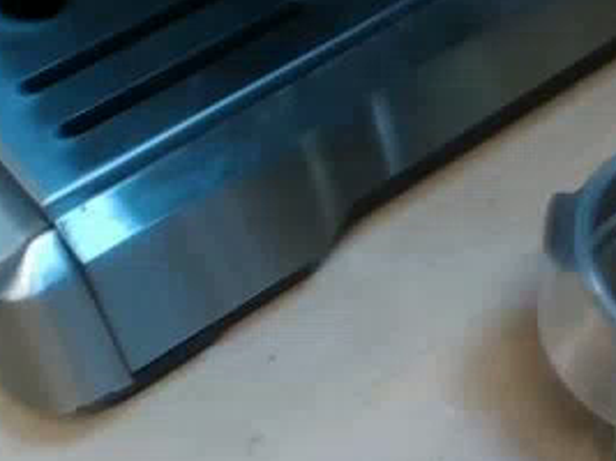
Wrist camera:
how far away is pixel (x=114, y=284) from the camera in this shot
1. 16.2 centimeters 2. 30.1 centimeters
Answer: 2
Find out if pixel (x=148, y=243) is farther than 10 centimeters from the camera
1. Yes 2. No
Answer: 1
What's the distance between pixel (x=114, y=284) and pixel (x=148, y=243)?
1. 1.1 centimeters 2. 2.2 centimeters
Answer: 1
Say the depth of pixel (x=347, y=220).
1. 36.6 centimeters 2. 62.1 centimeters
Answer: 1
Give me the depth of pixel (x=437, y=240).
1. 180.3 centimeters 2. 36.1 centimeters 3. 61.8 centimeters 4. 105.5 centimeters
Answer: 2
What's the camera's distance to pixel (x=123, y=365)?
1. 105.1 centimeters 2. 57.5 centimeters 3. 17.2 centimeters 4. 31.5 centimeters
Answer: 4
Please give distance of pixel (x=123, y=365) from pixel (x=347, y=220).
1. 4.7 centimeters 2. 8.0 centimeters
Answer: 2
